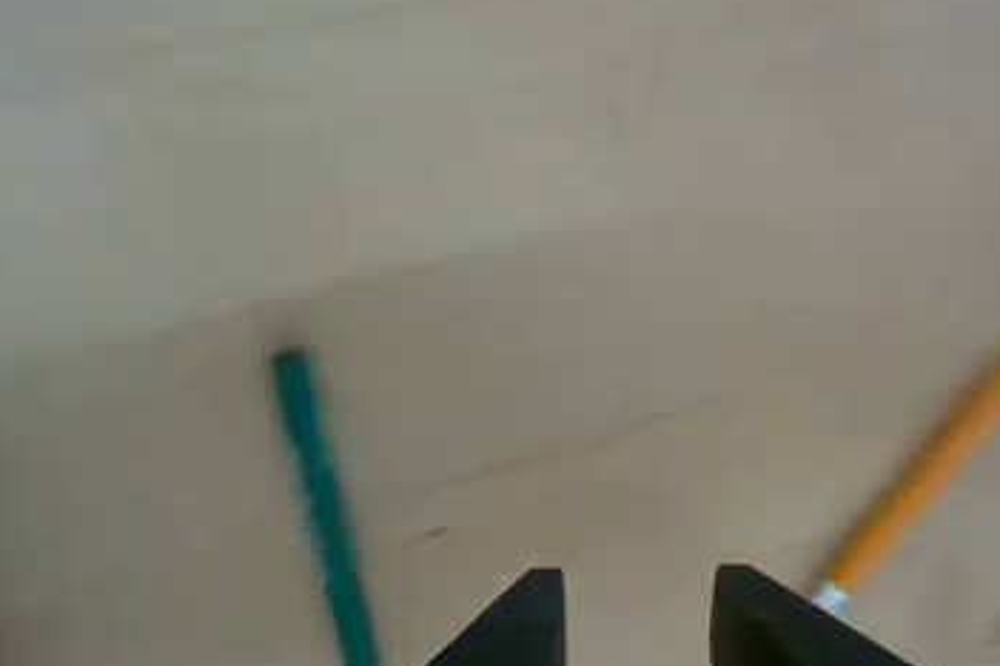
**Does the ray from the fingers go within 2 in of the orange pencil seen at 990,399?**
no

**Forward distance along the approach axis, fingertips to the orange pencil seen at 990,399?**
0.14 m

